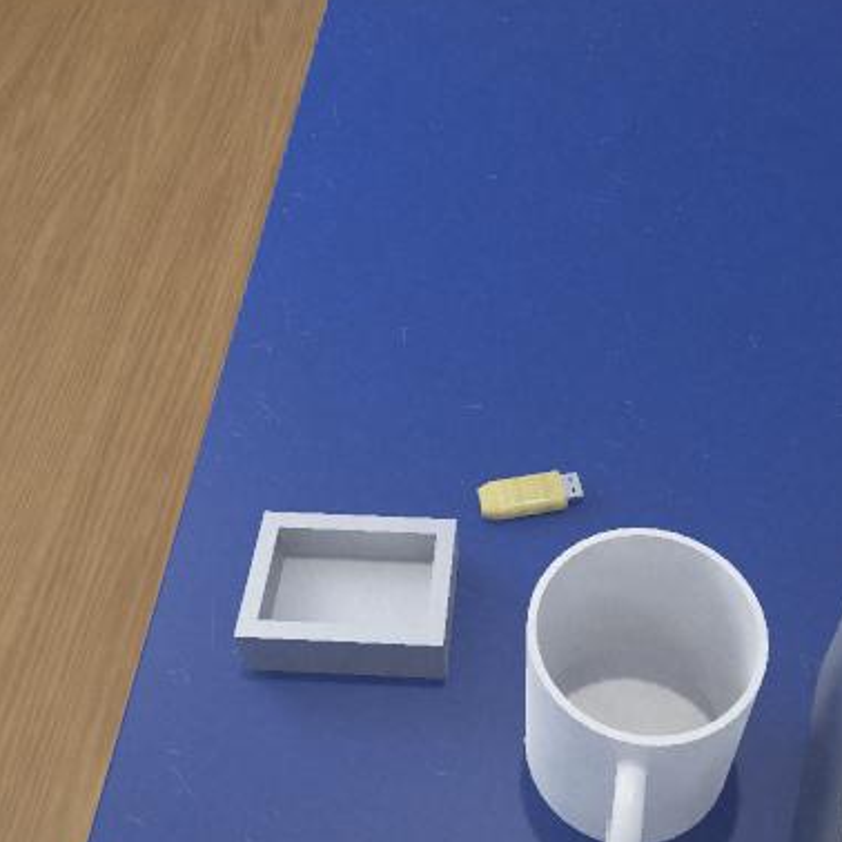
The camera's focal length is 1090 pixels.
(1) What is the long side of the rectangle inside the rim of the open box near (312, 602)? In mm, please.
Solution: 71 mm.
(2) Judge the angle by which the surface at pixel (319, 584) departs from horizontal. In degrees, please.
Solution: 0°.
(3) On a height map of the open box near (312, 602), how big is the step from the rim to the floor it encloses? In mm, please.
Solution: 21 mm.
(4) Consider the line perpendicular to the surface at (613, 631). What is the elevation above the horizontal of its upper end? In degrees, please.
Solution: 0°.
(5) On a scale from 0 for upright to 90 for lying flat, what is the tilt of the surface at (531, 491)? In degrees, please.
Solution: 89°.
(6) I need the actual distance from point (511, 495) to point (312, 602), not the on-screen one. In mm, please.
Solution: 105 mm.
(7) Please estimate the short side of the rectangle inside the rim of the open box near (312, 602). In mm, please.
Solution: 46 mm.
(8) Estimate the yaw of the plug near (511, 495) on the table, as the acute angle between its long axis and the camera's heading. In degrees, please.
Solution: 86°.
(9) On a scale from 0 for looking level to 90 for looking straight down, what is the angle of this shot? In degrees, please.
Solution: 50°.
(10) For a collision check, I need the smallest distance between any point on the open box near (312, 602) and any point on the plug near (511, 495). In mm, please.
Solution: 22 mm.
